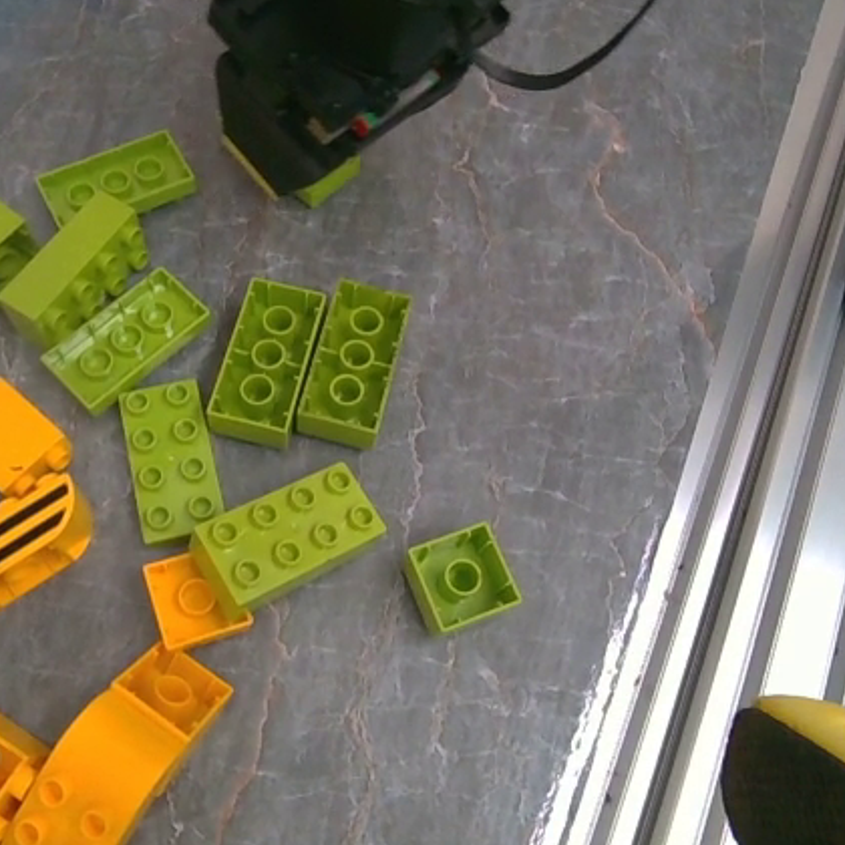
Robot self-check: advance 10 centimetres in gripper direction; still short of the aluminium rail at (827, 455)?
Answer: yes
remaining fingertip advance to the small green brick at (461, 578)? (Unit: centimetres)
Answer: 17.1 centimetres
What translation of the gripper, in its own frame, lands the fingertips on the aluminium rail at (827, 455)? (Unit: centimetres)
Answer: 20.4 centimetres right, then 8.0 centimetres down, then 23.0 centimetres forward
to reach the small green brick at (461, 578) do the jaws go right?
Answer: yes
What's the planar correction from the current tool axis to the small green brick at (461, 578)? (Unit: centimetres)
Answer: 4.3 centimetres right, then 10.2 centimetres down
